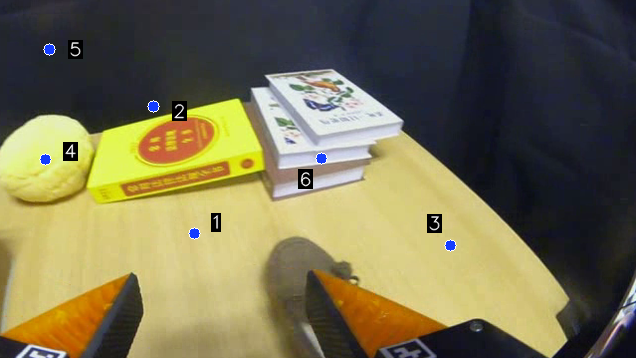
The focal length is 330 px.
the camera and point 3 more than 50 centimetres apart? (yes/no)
No
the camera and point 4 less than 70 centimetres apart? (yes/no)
Yes
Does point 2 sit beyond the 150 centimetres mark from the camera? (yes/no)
No
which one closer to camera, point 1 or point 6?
point 1
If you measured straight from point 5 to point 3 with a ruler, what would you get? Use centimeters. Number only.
82.3
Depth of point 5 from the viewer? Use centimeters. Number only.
43.9
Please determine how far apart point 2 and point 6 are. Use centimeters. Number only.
41.2
